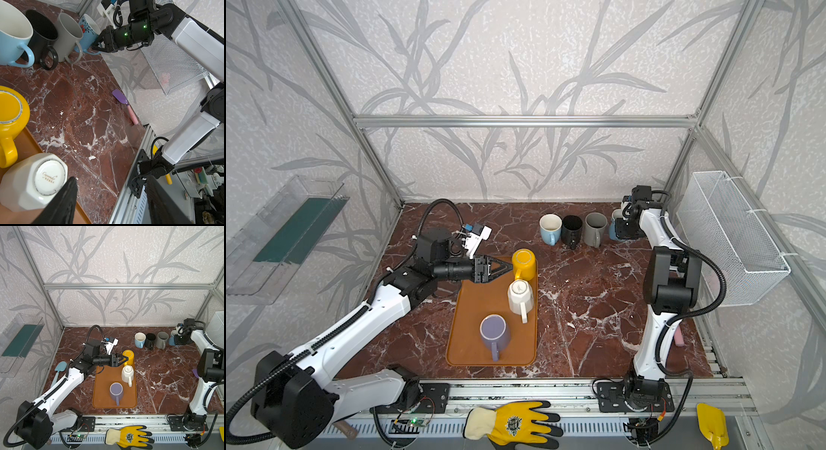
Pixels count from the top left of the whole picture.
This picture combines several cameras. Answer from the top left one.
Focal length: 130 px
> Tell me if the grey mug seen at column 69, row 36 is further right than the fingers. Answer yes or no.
No.
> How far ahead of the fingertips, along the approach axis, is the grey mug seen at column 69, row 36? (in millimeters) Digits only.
356
